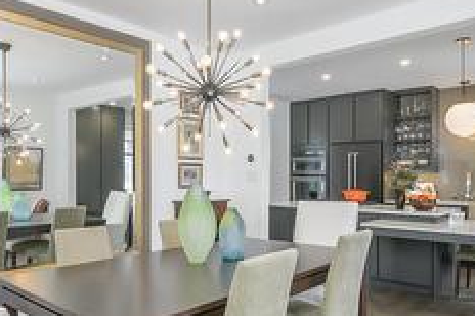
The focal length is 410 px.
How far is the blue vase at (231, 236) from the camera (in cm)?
240.2
